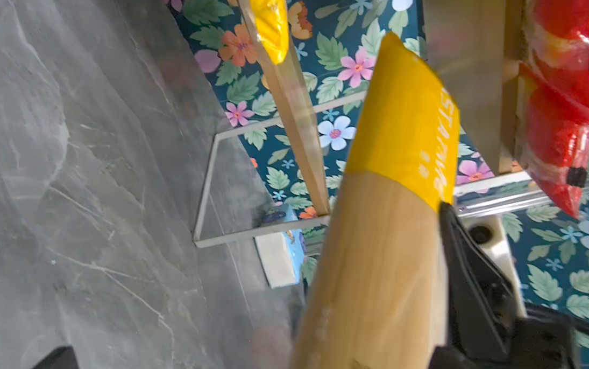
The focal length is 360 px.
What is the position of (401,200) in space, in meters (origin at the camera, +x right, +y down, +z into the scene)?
(0.059, 0.008, 0.214)

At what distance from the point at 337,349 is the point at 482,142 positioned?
0.953 feet

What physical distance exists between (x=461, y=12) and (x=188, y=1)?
0.389 metres

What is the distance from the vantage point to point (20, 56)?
22.8cm

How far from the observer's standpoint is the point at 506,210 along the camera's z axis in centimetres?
95.9

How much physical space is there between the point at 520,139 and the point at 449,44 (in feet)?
0.425

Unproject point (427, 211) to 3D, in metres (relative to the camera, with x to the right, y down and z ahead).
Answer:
(0.076, 0.015, 0.221)

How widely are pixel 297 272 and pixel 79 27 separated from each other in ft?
1.602

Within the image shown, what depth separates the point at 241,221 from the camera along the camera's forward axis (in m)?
0.593

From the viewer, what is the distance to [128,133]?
0.337 m

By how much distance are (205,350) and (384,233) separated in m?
0.280

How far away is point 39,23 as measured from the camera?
25.2 centimetres

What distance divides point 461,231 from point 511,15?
0.151m

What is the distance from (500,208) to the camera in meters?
0.957

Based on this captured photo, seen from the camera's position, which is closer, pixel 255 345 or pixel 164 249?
pixel 164 249

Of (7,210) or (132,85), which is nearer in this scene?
(7,210)

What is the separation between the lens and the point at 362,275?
18.7 cm

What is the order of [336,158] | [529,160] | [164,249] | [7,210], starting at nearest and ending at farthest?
1. [7,210]
2. [529,160]
3. [164,249]
4. [336,158]

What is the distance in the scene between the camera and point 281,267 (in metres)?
0.641

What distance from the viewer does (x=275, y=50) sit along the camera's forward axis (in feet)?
0.731

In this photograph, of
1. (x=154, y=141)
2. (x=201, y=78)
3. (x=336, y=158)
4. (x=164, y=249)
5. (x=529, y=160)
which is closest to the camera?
(x=529, y=160)

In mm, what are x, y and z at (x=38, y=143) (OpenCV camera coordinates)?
(-177, -26, 231)

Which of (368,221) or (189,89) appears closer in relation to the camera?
(368,221)
